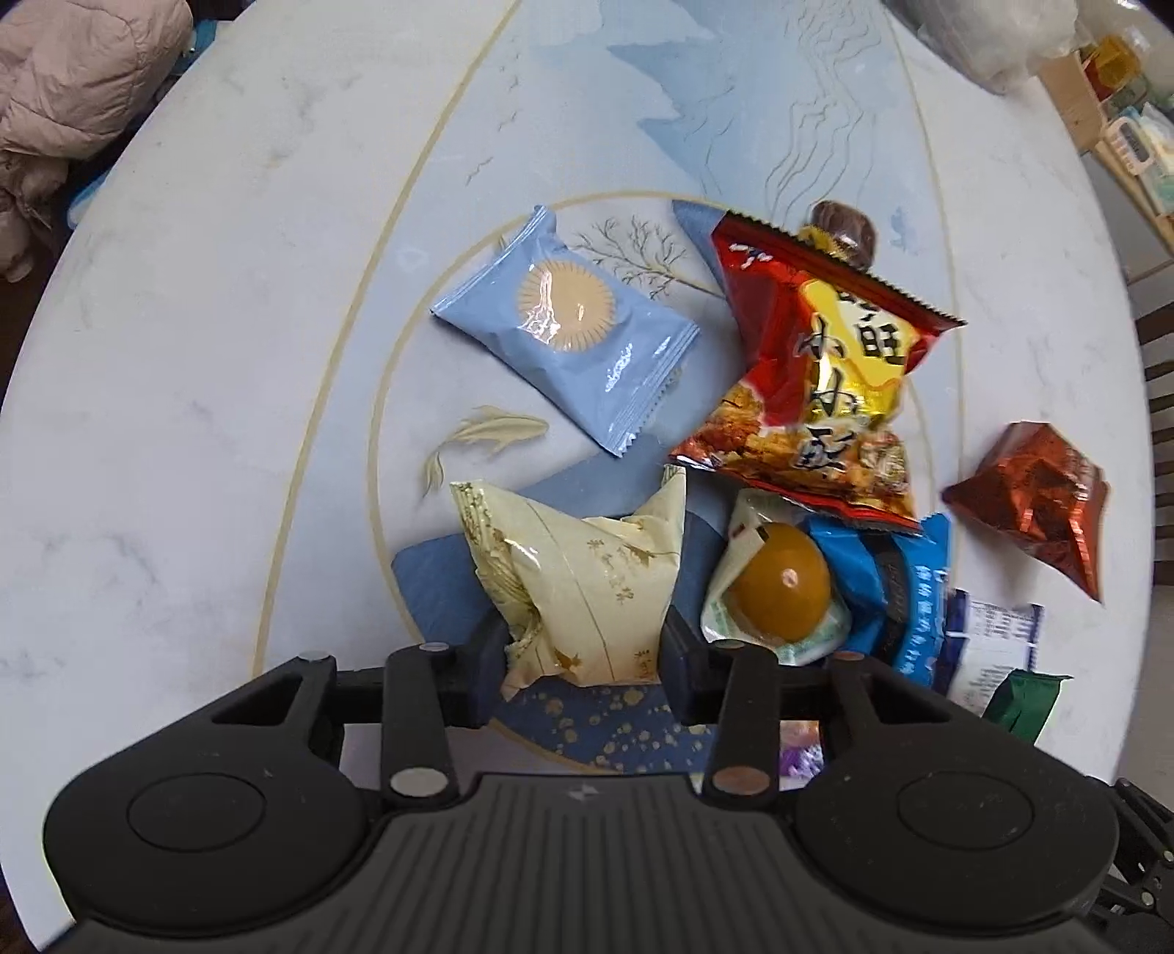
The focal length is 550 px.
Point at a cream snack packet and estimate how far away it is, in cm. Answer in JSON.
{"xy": [580, 591], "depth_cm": 12.4}
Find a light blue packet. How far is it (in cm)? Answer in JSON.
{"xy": [601, 349], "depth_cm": 19.3}
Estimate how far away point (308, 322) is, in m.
0.189
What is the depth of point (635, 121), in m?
0.228
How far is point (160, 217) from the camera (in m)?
0.181
